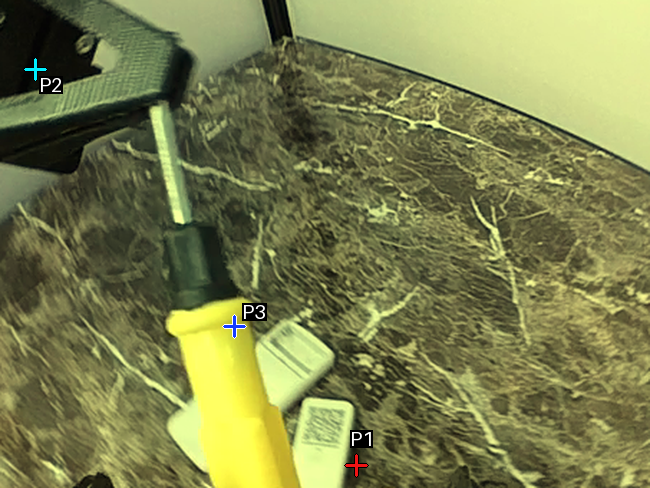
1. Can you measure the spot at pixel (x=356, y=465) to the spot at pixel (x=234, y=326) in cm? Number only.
26.0
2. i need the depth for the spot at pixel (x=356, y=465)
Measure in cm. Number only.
31.8
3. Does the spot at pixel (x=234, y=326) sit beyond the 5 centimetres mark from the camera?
Yes
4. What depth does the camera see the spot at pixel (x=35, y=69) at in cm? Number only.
12.9
